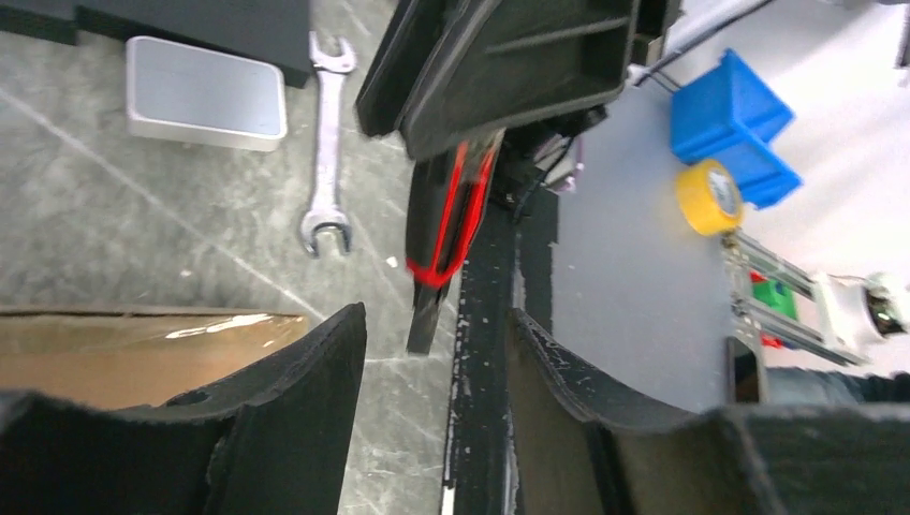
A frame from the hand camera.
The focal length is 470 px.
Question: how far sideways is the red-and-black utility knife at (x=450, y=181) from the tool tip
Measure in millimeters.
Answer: 4 right

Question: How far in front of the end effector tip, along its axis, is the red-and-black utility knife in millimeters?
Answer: 41

